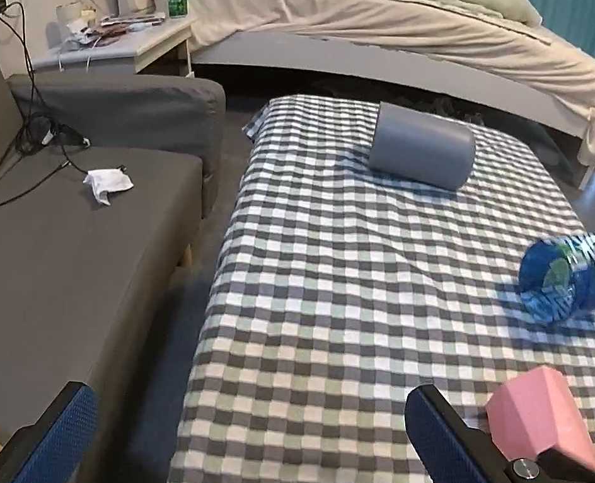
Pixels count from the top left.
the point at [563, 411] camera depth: 0.159 meters
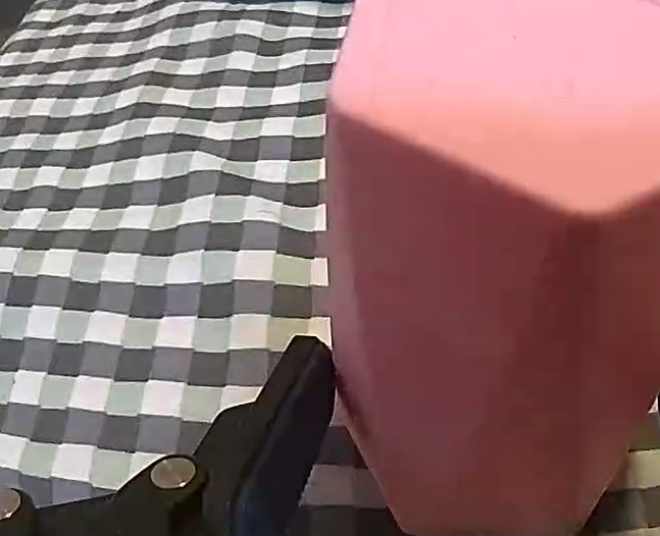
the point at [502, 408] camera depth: 0.074 meters
